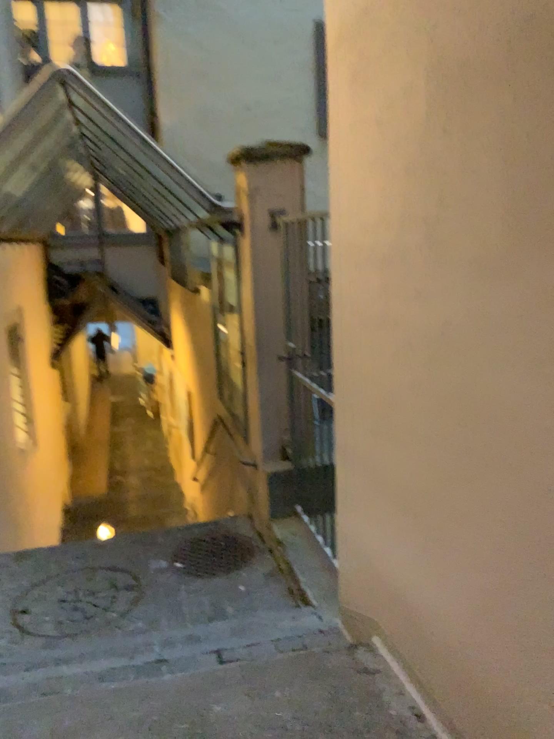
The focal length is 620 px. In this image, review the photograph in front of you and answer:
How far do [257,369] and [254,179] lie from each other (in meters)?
1.10

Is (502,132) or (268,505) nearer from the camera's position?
(502,132)

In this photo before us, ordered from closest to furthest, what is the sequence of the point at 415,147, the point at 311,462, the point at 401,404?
the point at 415,147 < the point at 401,404 < the point at 311,462

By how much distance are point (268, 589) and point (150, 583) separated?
714 millimetres

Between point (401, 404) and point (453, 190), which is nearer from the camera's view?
point (453, 190)

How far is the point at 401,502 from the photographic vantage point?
1.80 metres

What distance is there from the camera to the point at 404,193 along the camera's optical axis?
5.25ft

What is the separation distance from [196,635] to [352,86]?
7.14 feet

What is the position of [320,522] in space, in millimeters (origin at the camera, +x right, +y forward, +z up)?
(254, 3510, -919)

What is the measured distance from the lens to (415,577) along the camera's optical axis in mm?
1734

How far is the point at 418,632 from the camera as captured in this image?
1.73 metres

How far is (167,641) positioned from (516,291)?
2.14m

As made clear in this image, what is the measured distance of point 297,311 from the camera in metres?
3.47

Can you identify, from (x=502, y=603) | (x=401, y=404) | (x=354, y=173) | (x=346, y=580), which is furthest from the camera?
(x=346, y=580)

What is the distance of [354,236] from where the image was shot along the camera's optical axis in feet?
6.33

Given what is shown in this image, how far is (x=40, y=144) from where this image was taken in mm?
3750

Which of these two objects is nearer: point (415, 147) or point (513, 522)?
point (513, 522)

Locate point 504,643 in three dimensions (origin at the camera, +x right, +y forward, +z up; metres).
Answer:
(0.49, 1.30, -0.60)

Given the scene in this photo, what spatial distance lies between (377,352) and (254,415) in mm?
1901

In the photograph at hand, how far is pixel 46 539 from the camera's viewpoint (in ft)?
13.1

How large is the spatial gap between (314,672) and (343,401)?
2.90ft

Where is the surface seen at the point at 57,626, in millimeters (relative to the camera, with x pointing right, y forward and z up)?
(-1026, 2895, -1247)

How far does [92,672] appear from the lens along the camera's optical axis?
2188 mm
